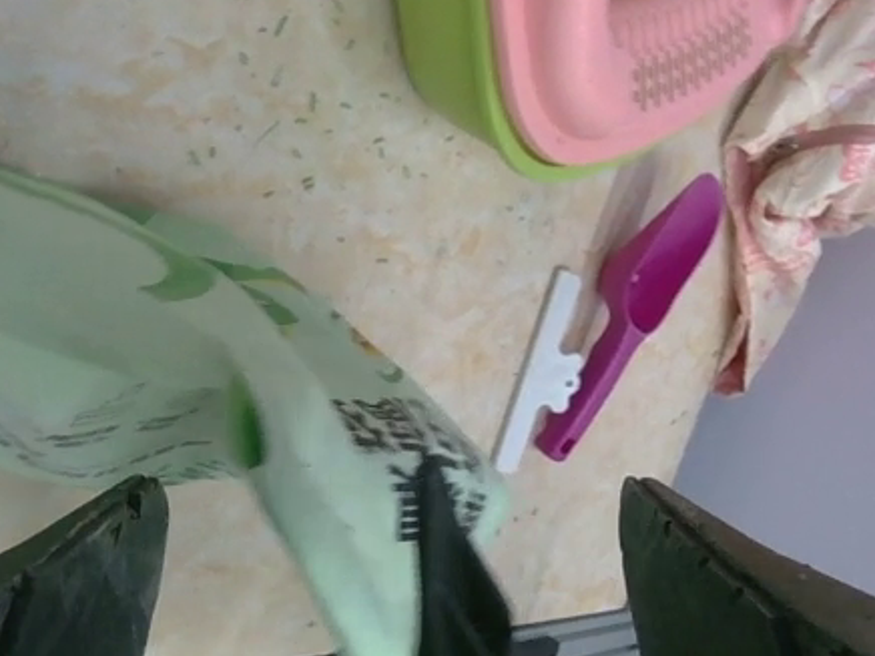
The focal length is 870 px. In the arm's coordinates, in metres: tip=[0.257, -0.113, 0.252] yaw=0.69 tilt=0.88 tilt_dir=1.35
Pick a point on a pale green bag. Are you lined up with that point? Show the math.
Pale green bag: pixel (55, 336)
Spot straight below the gripper: (97, 348)
Offset right in the image: about -0.006 m
Offset up in the image: about 0.002 m
Image right, in the arm's axes = (cos(yaw), sin(yaw)) = (cos(0.69), sin(0.69)) = (0.771, 0.637)
Image up, in the arm's axes = (-sin(yaw), cos(yaw)) = (-0.637, 0.771)
Move = offset right * image right + offset up * image up = -0.006 * (0.771, 0.637) + 0.002 * (-0.637, 0.771) = (-0.006, -0.002) m
Target = tip + move = (0.257, -0.113) + (-0.006, -0.002) = (0.251, -0.115) m
Distance to move = sqrt((-0.006)^2 + (-0.002)^2) = 0.006 m
Lined up (within 0.02 m)? 0.006 < 0.02, so yes
